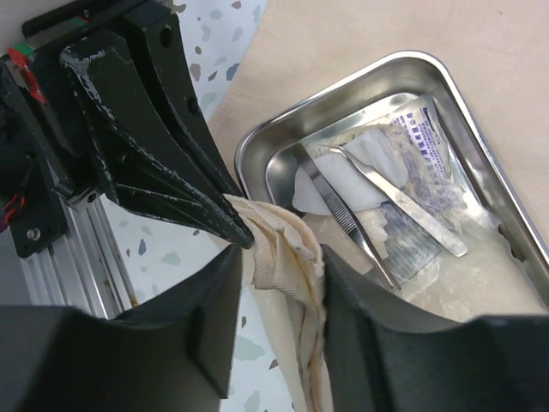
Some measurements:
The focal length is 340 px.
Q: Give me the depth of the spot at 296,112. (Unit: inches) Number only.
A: 9.8
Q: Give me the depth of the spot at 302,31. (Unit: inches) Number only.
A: 11.9
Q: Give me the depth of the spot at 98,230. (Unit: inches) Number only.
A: 14.0
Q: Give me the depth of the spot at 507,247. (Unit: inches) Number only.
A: 8.3
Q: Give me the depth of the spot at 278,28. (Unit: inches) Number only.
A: 12.3
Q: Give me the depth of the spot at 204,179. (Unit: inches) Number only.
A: 6.7
